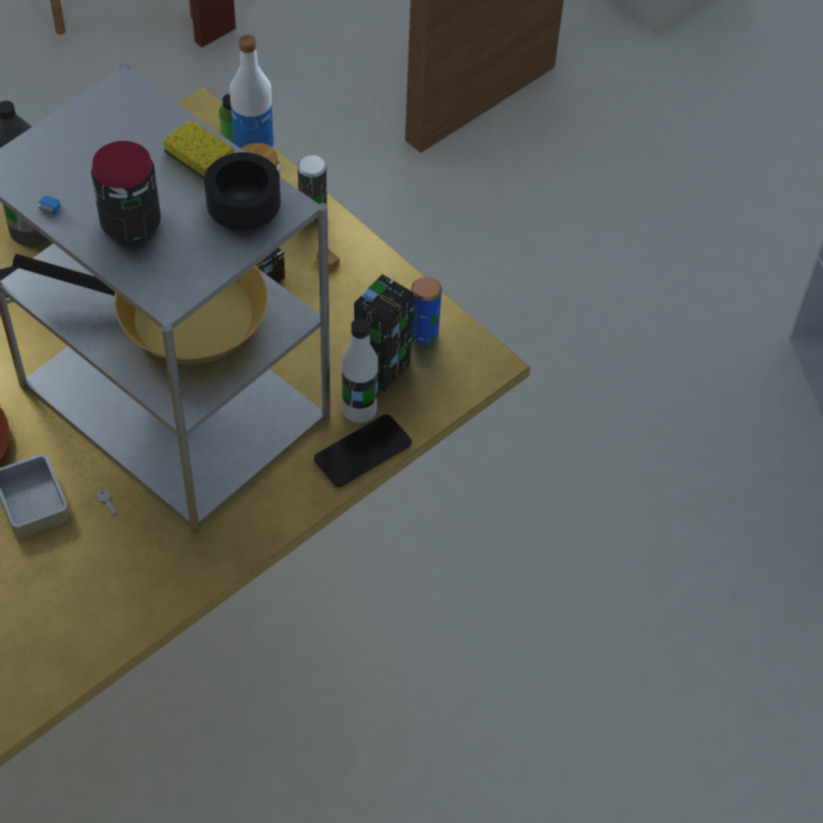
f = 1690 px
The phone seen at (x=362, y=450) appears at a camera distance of 9.4 feet.
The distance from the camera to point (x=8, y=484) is 9.2 feet.
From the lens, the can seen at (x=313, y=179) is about 10.0 feet away.
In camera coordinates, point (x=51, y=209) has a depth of 8.0 feet.
